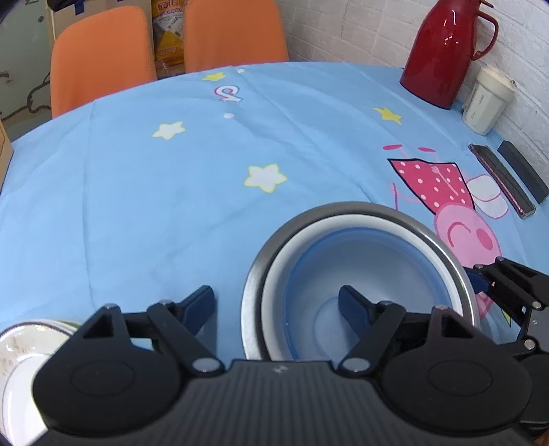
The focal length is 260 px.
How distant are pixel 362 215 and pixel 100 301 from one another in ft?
0.59

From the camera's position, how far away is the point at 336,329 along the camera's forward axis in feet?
0.48

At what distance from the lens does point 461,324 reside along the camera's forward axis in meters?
0.07

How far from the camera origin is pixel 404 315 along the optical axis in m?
0.09

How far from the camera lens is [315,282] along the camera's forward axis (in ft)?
0.47

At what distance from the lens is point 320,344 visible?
142 mm

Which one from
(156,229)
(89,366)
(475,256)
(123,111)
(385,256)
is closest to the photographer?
(89,366)

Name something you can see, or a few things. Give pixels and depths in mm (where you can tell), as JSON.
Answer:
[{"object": "counter", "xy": [144, 192], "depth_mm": 198}, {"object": "patterned plate", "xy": [21, 347]}, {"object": "red thermos", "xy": [443, 51], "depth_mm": 341}, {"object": "cream cup", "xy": [487, 100]}, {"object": "blue-and-white bowl", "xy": [347, 261], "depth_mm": 145}, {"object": "steel bowl", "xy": [443, 250], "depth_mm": 131}]

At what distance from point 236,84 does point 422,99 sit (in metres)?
0.38

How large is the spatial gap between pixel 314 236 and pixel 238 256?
0.07 metres

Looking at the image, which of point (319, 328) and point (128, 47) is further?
point (128, 47)

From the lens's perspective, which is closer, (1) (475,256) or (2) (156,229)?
(2) (156,229)

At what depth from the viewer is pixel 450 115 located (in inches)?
16.37

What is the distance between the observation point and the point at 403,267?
0.14m

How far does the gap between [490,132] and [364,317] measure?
1.927 ft

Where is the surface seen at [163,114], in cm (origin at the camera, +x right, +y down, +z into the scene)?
(-15.1, -14.3, 27.2)

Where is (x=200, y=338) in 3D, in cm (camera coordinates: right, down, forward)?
(-5.1, 6.6, 13.9)

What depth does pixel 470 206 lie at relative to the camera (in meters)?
0.25
